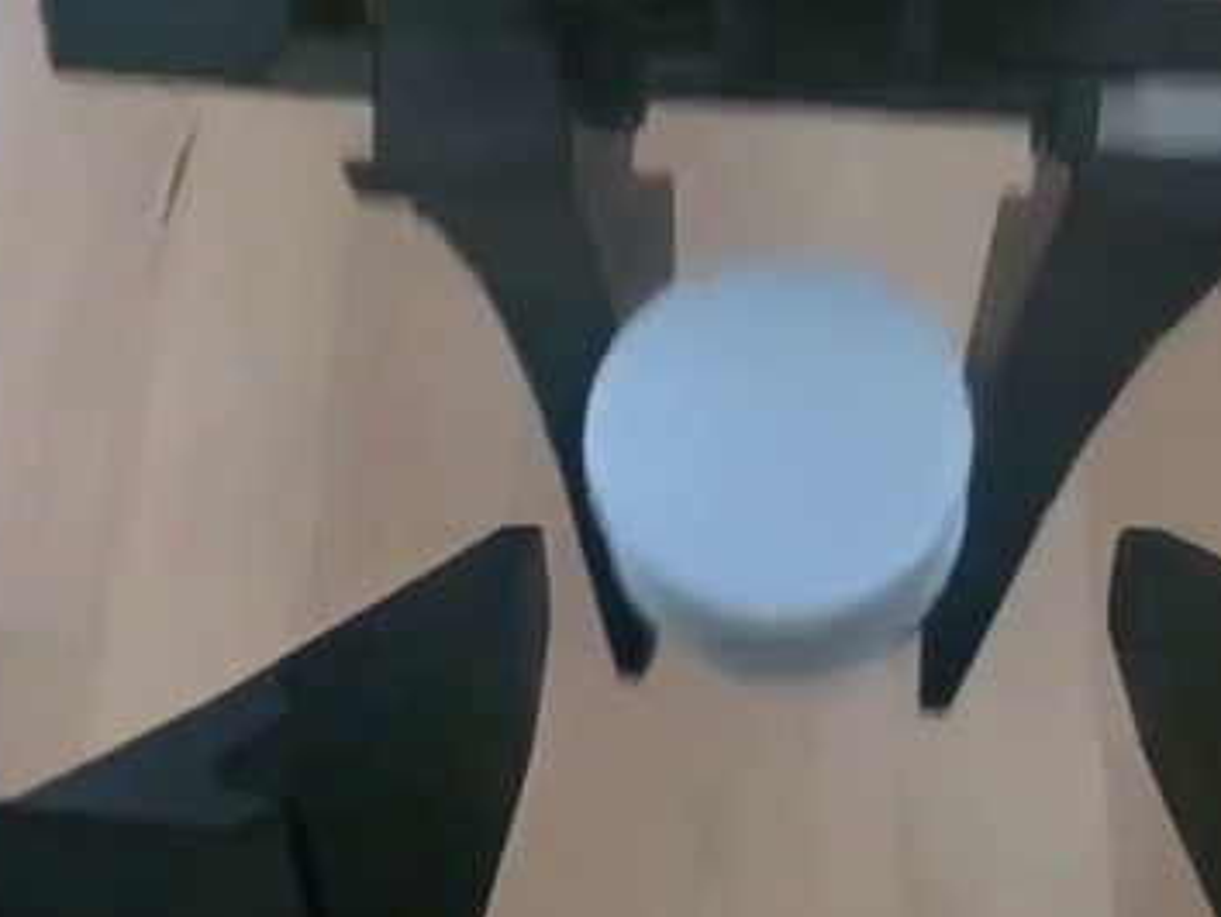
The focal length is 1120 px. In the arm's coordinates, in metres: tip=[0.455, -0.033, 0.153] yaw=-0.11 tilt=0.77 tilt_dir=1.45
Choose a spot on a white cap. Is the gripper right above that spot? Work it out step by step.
White cap: pixel (777, 429)
Where the gripper would land: (824, 613)
Error right in the image ≈ -0.005 m
Error up in the image ≈ 0.017 m
Image right, in the arm's axes = (cos(yaw), sin(yaw)) = (cos(-0.11), sin(-0.11)) = (0.994, -0.110)
Image up, in the arm's axes = (-sin(yaw), cos(yaw)) = (0.110, 0.994)
Move = error right × image right + error up × image up = -0.005 × (0.994, -0.110) + 0.017 × (0.110, 0.994) = (-0.003, 0.017) m
Target = tip + move = (0.455, -0.033) + (-0.003, 0.017) = (0.452, -0.016) m
Distance to move = √((-0.003)² + 0.017²) = 0.017 m
Lined up (within 0.02 m)? 0.017 < 0.02, so yes
